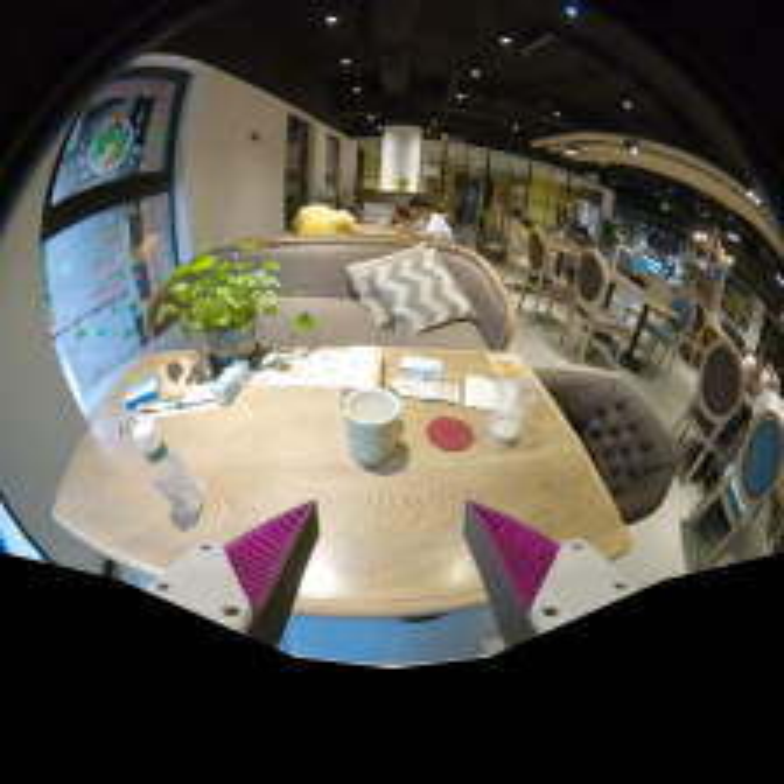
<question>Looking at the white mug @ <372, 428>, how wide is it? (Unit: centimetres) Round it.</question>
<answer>About 8cm</answer>
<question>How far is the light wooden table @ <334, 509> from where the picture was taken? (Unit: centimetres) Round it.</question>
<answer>About 42cm</answer>
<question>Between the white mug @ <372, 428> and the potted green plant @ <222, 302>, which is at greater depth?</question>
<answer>The potted green plant</answer>
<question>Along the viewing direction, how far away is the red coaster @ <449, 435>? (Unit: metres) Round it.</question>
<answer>About 0.56m</answer>
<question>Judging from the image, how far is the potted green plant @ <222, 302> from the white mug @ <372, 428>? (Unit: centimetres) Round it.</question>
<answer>About 43cm</answer>
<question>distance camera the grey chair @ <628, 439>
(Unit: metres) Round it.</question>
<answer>About 0.73m</answer>
